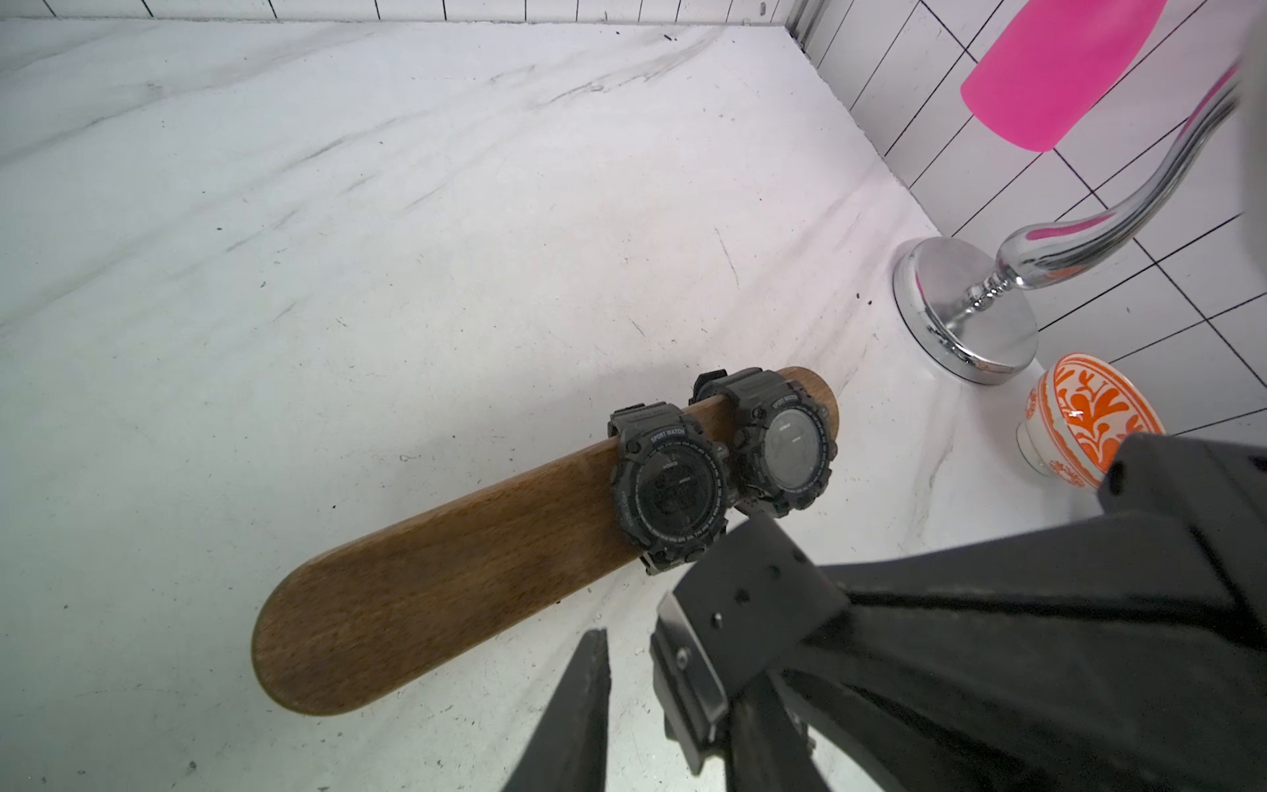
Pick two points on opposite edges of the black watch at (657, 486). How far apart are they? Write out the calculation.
Actual size ≈ 4.8 cm
Endpoints: (614, 495), (727, 472)
Size in pixels = sqrt((727 - 614)^2 + (495 - 472)^2) = 115 px
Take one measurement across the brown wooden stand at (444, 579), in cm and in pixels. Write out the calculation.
Actual size ≈ 4.7 cm
Endpoints: (418, 515), (472, 646)
Size in pixels = sqrt((472 - 418)^2 + (646 - 515)^2) = 142 px
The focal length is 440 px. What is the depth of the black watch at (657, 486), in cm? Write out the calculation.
Distance from the camera = focal length * actual size / size in pixels = 440 * 4.8 / 115 = 18.4 cm
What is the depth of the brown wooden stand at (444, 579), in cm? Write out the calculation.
Distance from the camera = focal length * actual size / size in pixels = 440 * 4.7 / 142 = 14.6 cm
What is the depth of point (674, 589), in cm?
9.2
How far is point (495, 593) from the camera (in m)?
0.16
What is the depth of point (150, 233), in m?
0.25
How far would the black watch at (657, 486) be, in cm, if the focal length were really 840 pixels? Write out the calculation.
Distance from the camera = focal length * actual size / size in pixels = 840 * 4.8 / 115 = 35.1 cm
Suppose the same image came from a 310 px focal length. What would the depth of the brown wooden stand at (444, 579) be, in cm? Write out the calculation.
Distance from the camera = focal length * actual size / size in pixels = 310 * 4.7 / 142 = 10.3 cm
